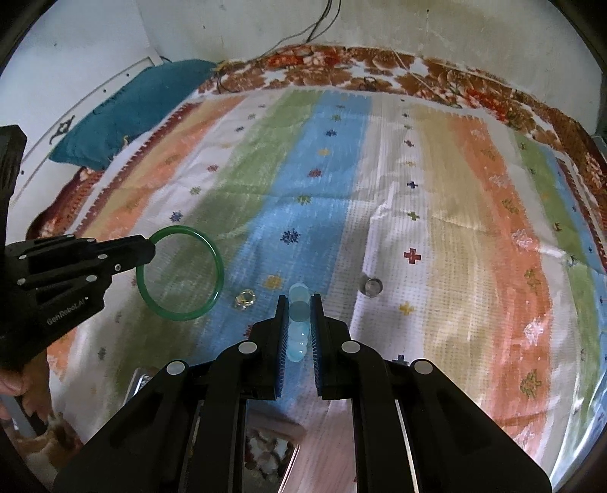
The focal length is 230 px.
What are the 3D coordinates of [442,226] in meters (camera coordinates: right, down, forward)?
(0.172, -0.027, 0.252)

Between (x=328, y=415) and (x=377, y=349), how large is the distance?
7.5 centimetres

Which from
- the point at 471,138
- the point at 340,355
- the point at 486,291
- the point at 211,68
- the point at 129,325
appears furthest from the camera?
the point at 211,68

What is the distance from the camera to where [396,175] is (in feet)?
1.012

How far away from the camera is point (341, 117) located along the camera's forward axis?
41.4 centimetres

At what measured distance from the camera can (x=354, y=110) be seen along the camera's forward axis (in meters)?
0.430

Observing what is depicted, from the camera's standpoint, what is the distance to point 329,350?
78mm

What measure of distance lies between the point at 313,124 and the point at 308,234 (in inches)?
10.33

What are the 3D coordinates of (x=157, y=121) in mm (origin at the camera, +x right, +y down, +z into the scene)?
(-468, -408, 563)

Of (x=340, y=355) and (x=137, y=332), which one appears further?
(x=137, y=332)

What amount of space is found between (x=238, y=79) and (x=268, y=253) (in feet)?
2.365

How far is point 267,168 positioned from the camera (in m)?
0.354

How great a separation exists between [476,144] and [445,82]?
31.6cm

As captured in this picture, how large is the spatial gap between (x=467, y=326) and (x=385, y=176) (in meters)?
0.226

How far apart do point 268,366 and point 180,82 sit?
938 millimetres

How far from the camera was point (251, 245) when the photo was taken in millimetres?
278

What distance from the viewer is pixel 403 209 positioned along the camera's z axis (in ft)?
0.894

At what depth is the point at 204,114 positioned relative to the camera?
0.527m

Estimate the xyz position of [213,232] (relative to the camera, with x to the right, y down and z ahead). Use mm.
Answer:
(-120, -21, 296)

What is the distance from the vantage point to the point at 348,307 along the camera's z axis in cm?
22.0

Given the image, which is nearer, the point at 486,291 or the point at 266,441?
the point at 266,441

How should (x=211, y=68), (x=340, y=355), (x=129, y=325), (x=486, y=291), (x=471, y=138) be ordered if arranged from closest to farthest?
(x=340, y=355)
(x=486, y=291)
(x=129, y=325)
(x=471, y=138)
(x=211, y=68)

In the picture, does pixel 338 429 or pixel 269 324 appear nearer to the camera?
pixel 269 324
